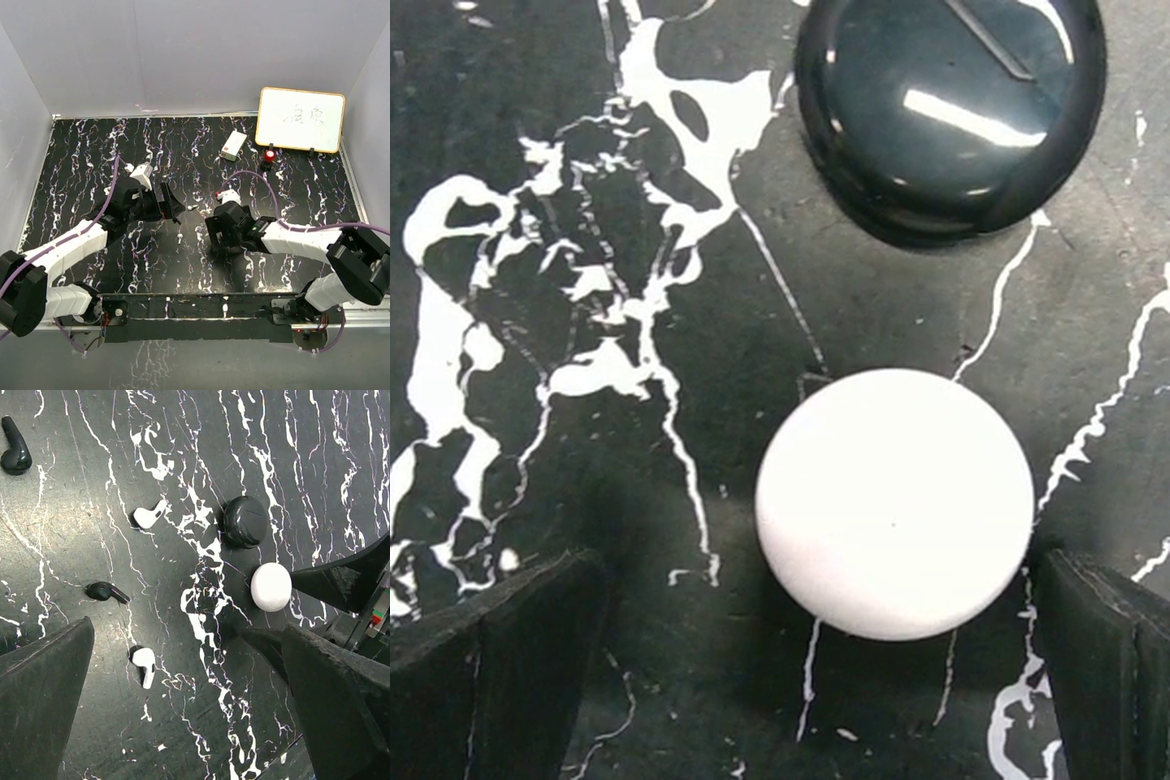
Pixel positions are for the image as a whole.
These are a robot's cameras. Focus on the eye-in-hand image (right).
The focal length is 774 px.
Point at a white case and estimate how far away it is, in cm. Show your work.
Position in the image: (894, 502)
Opposite edges: (797, 407), (991, 601)
Size in the image = sqrt((991 - 797)^2 + (601 - 407)^2) = 274 px
Physical size ≈ 4.8 cm
Depth = focal length * physical size / size in the image = 774 * 4.8 / 274 = 13.6 cm
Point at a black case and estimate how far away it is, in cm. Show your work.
Position in the image: (949, 110)
Opposite edges: (804, 124), (1094, 124)
Size in the image = 1094 - 804 = 290 px
Physical size ≈ 4.5 cm
Depth = focal length * physical size / size in the image = 774 * 4.5 / 290 = 12.0 cm
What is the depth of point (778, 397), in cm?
14.8
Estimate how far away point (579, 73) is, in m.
0.136
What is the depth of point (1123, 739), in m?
0.103
